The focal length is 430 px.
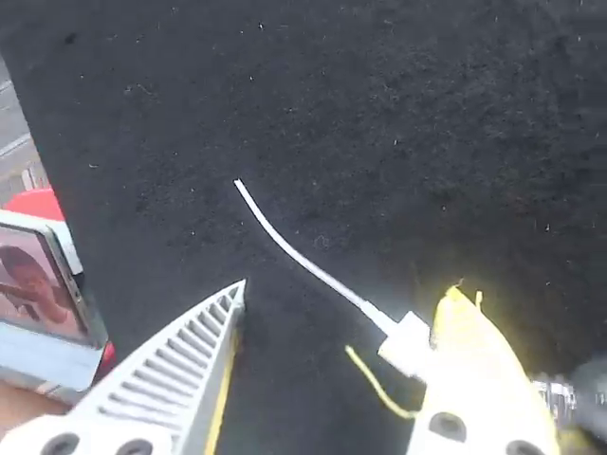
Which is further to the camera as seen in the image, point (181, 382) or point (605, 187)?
point (605, 187)

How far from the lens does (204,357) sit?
0.099 metres

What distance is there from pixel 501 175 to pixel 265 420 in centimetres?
17.0

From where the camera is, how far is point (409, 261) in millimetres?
217

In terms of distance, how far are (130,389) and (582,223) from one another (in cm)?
21.0

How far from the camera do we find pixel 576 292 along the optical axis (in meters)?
0.198

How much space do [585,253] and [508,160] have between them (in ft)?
0.186

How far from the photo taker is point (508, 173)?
22.0 cm

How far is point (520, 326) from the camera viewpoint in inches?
7.81

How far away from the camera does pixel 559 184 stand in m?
0.213

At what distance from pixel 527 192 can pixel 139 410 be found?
204mm

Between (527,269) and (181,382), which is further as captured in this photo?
(527,269)

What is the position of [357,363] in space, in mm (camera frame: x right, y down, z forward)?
(30, 68, 208)

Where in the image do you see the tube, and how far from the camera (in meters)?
[324,276], 0.224 meters

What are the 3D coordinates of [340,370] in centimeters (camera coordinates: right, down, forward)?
(2.2, 7.2, 20.9)

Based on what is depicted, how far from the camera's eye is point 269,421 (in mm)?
210

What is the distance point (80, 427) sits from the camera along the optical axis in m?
0.071
